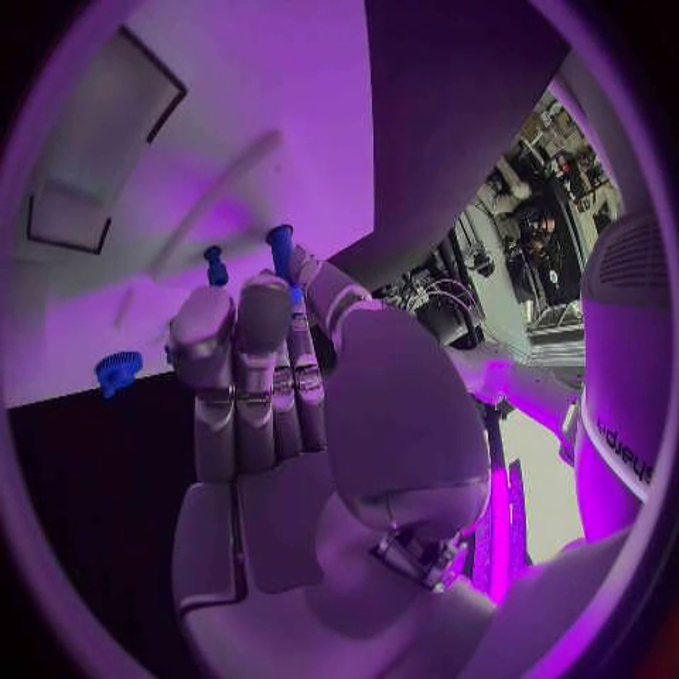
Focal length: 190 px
[request] Does the surface at (425, 183) sit beyond the 9 cm mark from the camera? (yes/no)
[reply] yes
[request] From where the camera stands, is the blue peg at pixel (280, 251) or the surface at (391, 238) closer? Tell me briefly.
[reply] Closer: the blue peg at pixel (280, 251)
[request] Depth of the surface at (263, 207) from the viewer? No need to be exact. Tell me briefly.
[reply] Somewhere near 11 cm.
[request] Depth estimate for the surface at (331, 132), please. No need to be exact. Tell me briefly.
[reply] Approximately 8 cm.
[request] What's the straight distance from the blue peg at pixel (280, 251) over to the surface at (263, 207)? No need to be exact. Tell me briefly.
[reply] Looks like 3 cm.
[request] I want to know how far the surface at (453, 327) is from the surface at (425, 183). No need to be exact. Tell me briefly.
[reply] Straight line: 135 cm.
[request] Could you figure out which of the surface at (437, 181) and the surface at (453, 327) is farther away? Tell me briefly.
[reply] The surface at (453, 327), it's more distant.
